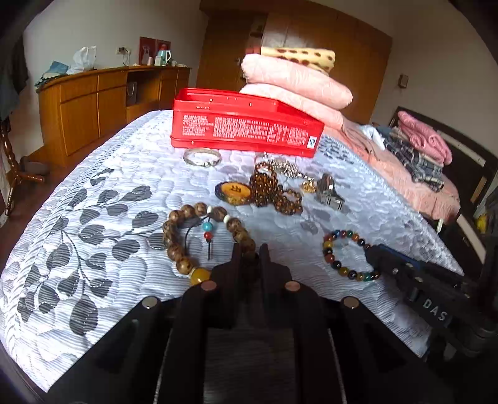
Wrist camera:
**Question:** In a mirrored, selfie-style preview of this shot, which way from the metal watch is the yellow pendant: right or left?
**Answer:** Right

**Question:** A person facing toward the camera: which side of the yellow pendant is the metal watch on for them, right or left?
**Answer:** Left

